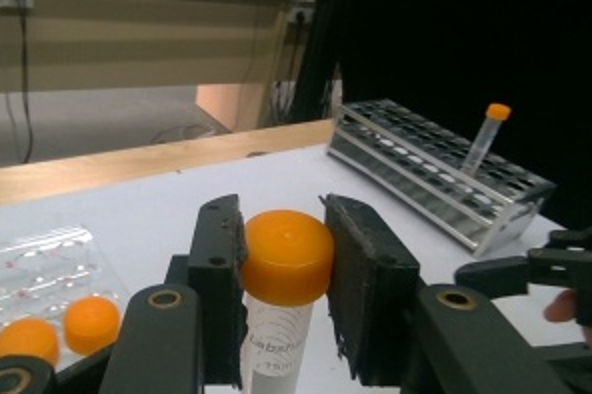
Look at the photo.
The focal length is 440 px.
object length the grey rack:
24.5 centimeters
